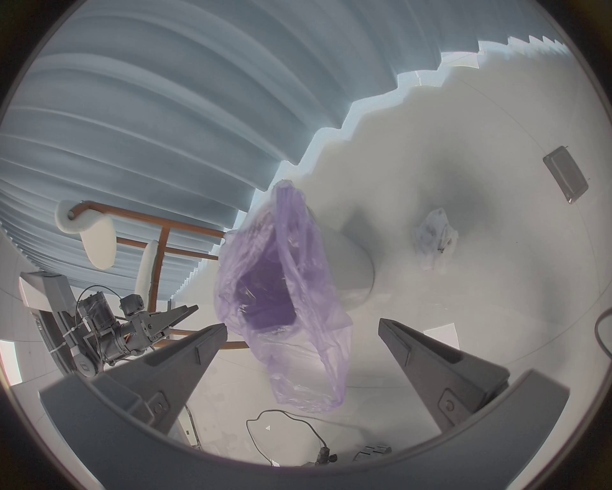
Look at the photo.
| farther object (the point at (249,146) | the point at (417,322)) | the point at (249,146) |
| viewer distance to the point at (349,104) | 49 centimeters |
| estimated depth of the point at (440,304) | 26 centimeters |
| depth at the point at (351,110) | 49 centimeters |
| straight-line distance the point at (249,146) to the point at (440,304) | 77 centimeters |
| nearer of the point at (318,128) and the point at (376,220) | the point at (376,220) |
